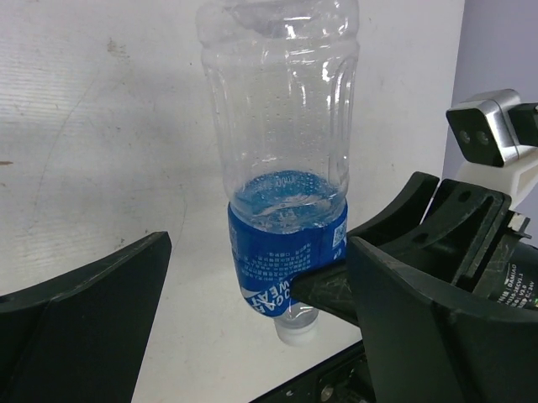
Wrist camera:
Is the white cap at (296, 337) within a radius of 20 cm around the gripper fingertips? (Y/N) Y
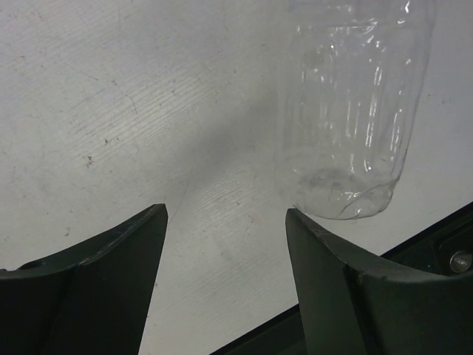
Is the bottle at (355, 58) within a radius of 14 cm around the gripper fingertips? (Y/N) N
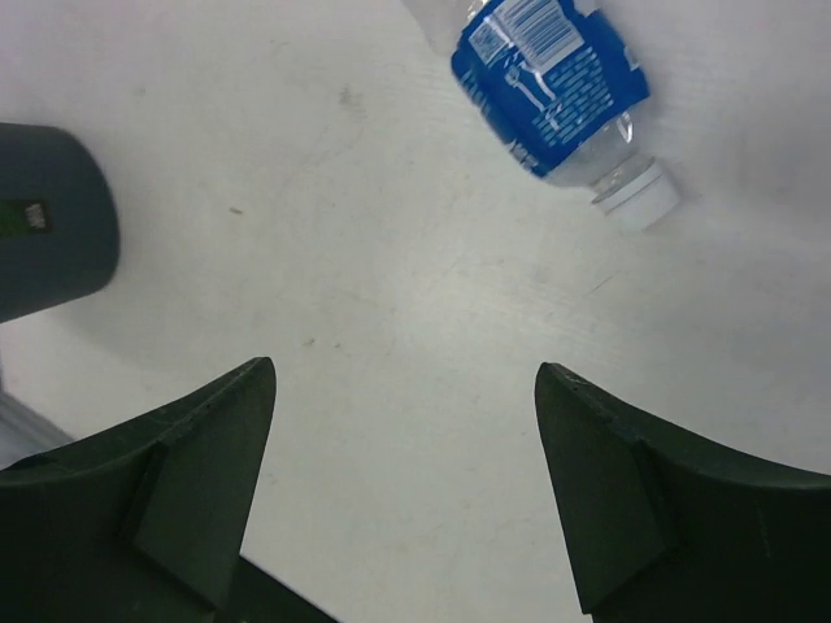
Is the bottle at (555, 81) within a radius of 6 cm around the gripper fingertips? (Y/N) N
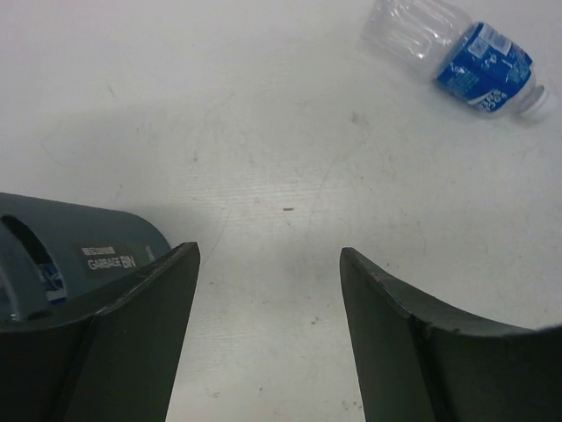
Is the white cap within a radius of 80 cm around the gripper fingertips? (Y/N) Y
